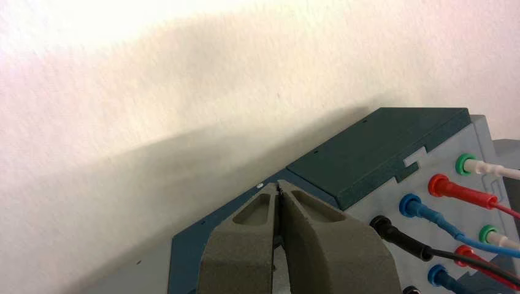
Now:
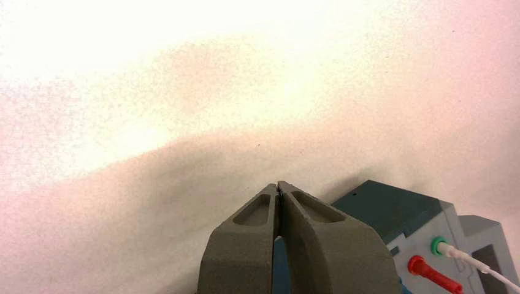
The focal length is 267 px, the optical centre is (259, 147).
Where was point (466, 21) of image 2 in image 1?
out of view
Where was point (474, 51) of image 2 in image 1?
out of view
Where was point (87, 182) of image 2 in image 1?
[81, 123]
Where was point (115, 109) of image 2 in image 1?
[111, 39]
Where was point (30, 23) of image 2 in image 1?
out of view
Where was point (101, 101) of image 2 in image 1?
[94, 28]
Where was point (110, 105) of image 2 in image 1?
[105, 33]
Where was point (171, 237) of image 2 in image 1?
[177, 189]
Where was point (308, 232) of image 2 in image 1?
on the gripper
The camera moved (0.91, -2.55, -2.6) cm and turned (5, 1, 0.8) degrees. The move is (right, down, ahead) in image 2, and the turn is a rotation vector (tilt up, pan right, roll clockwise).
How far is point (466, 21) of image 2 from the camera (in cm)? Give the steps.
Same point in image 1: out of view, so can't triangulate
Depth ≈ 29.9 cm
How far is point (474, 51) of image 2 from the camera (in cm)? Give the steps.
Same point in image 1: out of view, so can't triangulate
Depth ≈ 30.6 cm
